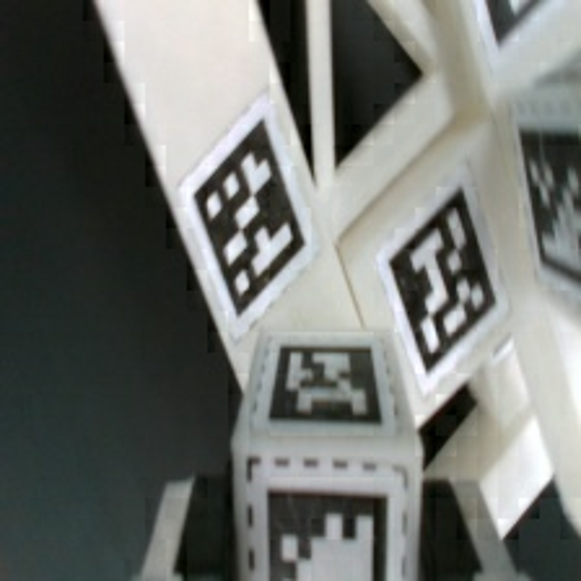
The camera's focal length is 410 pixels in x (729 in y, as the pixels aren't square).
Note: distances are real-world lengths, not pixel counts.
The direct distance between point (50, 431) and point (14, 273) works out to 1.9 inches.
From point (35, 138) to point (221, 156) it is 5.6 inches.
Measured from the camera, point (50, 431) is 8.3 inches away.
